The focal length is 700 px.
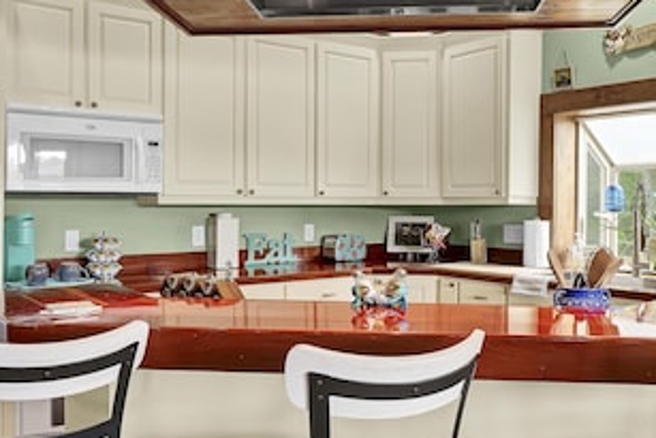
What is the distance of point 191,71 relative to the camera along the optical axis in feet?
13.1

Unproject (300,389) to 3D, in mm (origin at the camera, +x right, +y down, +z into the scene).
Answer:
(-52, 331, 1371)

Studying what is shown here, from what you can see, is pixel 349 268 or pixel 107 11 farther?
pixel 349 268

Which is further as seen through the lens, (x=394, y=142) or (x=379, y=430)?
(x=394, y=142)

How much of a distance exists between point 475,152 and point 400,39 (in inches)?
36.7

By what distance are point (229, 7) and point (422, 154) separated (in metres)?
2.49

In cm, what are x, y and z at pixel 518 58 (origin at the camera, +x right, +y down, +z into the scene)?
(123, -103, 444)

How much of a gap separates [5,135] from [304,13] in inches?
64.4

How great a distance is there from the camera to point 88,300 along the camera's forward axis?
2325 millimetres

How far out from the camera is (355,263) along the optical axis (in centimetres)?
479

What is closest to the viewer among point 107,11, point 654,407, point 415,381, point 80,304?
point 415,381

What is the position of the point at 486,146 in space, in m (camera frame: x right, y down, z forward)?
(1.03, -0.47, 4.50)

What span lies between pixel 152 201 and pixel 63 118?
2.42 feet

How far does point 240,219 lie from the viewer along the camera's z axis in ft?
15.0

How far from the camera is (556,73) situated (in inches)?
176

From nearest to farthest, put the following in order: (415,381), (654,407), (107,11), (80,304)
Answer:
(415,381)
(654,407)
(80,304)
(107,11)

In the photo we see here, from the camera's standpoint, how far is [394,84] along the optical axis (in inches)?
187

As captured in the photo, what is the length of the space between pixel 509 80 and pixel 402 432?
9.94 ft

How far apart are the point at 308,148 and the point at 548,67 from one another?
65.8 inches

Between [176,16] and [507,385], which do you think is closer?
[507,385]

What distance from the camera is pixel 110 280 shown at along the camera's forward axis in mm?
3580

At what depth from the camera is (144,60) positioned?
382 cm

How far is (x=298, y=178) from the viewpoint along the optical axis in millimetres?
4443
